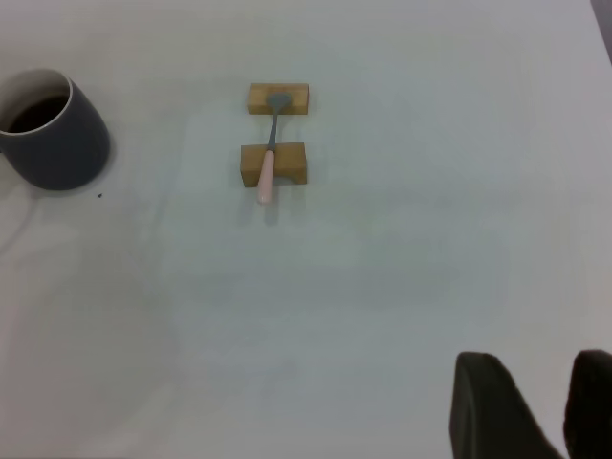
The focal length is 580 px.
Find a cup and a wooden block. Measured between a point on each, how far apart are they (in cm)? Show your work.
Cup: at (54, 134), depth: about 50.2 cm
Wooden block: at (290, 158), depth: about 53.6 cm
Offset across the image: about 20.2 cm
Depth offset = 53.6 - 50.2 = 3.4 cm
Distance = sqrt(offset across the image^2 + depth offset^2) = sqrt(20.2^2 + 3.4^2) = 20.5 cm
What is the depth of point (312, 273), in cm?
51.1
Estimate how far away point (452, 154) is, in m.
0.562
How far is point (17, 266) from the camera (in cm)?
53.4
